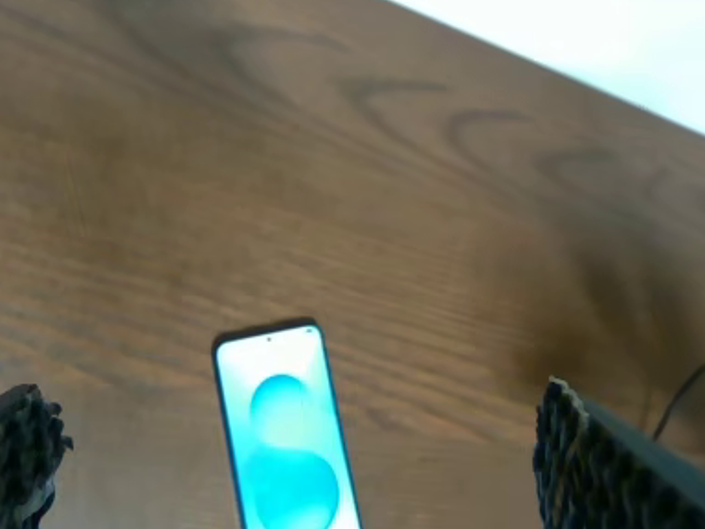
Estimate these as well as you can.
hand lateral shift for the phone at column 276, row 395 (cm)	1.7 to the left
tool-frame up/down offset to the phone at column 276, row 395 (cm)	19.7 down
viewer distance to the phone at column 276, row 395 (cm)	37.8
